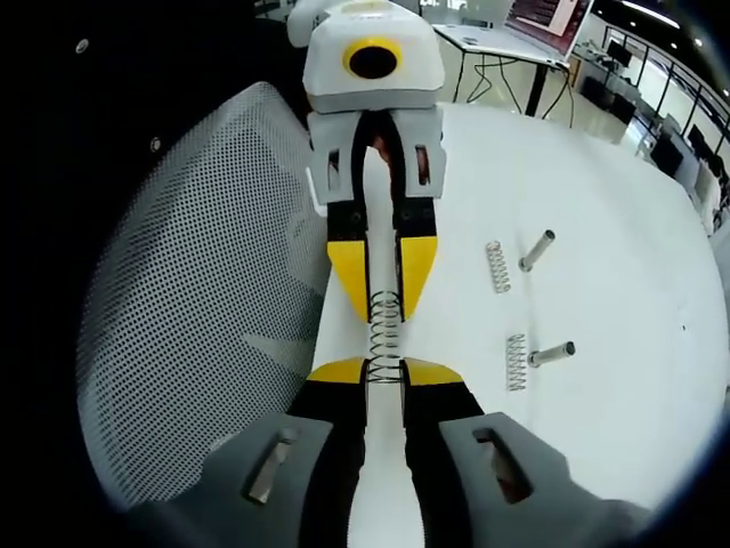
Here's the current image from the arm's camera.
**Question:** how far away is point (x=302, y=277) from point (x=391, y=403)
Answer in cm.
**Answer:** About 15.3 cm

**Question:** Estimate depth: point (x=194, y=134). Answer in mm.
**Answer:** About 128 mm

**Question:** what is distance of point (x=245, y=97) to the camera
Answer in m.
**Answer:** About 0.159 m

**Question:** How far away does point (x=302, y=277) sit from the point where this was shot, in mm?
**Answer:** About 248 mm

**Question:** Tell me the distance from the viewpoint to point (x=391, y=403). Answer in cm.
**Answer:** About 17.8 cm

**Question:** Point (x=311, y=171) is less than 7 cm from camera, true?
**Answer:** Nope

